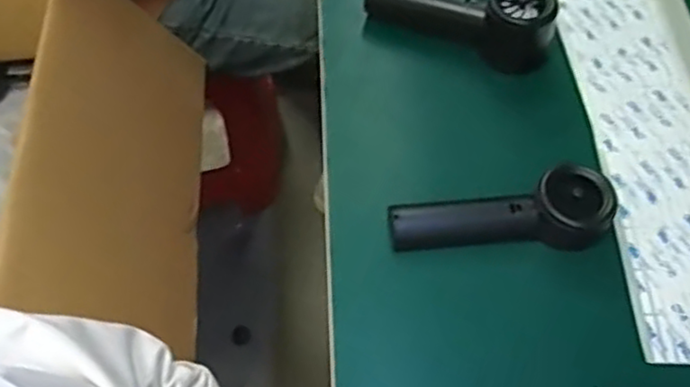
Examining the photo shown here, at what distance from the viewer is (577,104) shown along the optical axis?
581 mm

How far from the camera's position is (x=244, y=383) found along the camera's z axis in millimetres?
1185

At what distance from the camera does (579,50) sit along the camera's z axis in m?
0.612

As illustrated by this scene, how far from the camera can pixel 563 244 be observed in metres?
0.503

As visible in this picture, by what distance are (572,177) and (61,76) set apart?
1.656ft

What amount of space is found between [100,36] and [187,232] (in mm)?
241

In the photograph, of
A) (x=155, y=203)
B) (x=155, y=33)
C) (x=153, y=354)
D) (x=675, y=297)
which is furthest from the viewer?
(x=155, y=33)

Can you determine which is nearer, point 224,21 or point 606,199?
point 606,199

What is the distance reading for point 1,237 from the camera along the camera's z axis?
0.592 metres

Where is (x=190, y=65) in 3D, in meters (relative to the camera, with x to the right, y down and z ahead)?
(-0.204, -0.170, 0.912)

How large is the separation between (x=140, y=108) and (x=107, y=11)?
12.7 centimetres

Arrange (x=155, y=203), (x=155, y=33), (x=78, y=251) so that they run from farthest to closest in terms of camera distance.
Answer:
(x=155, y=33)
(x=155, y=203)
(x=78, y=251)

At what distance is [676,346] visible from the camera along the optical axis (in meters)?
0.471

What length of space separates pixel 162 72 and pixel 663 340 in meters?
0.633

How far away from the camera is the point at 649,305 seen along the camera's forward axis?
48.7 cm

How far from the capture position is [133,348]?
1.181 ft

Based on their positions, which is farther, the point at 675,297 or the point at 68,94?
the point at 68,94

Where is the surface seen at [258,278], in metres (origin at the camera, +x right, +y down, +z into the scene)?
(-0.155, 0.153, 1.244)

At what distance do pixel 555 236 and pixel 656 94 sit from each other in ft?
0.596

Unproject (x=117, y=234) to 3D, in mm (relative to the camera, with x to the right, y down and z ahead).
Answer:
(-231, 42, 701)

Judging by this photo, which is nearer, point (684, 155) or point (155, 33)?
point (684, 155)

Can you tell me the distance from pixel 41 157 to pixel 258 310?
0.645m

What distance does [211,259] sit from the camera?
129.3cm
